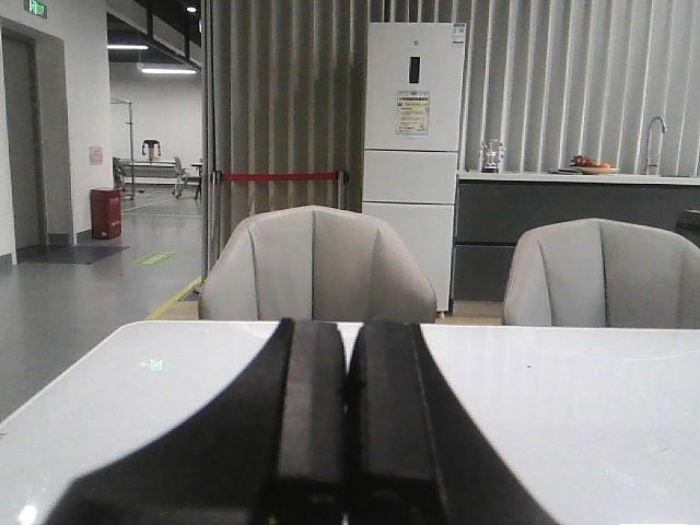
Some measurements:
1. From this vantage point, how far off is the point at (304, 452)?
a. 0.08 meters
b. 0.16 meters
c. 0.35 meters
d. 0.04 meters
a.
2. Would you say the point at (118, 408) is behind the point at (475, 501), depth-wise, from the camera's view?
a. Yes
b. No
a.
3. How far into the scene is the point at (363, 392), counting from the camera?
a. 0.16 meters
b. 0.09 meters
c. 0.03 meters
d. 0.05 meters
b.
